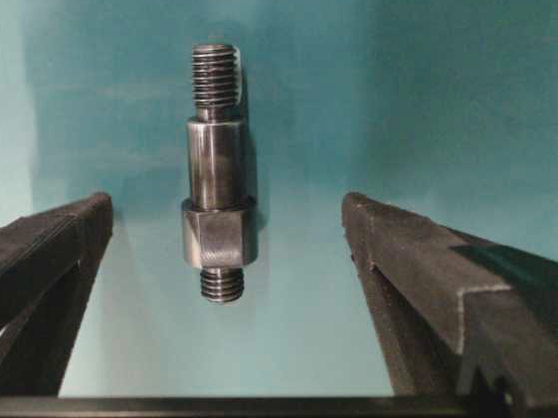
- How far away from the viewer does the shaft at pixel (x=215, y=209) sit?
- 16cm
